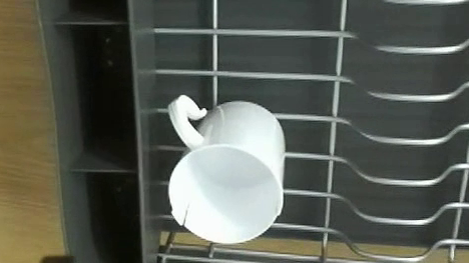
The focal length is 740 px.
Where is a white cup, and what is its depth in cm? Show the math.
Location: (225, 178)
Opposite edges: (226, 103), (226, 243)
Apparent size = 243 − 103 = 140 px
Actual size ≈ 9.7 cm
Distance from the camera = focal length × actual size / apparent size = 740 × 9.7 / 140 = 51.3 cm
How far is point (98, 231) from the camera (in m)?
0.54
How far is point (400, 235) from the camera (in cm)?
56.7
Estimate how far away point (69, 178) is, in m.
0.48
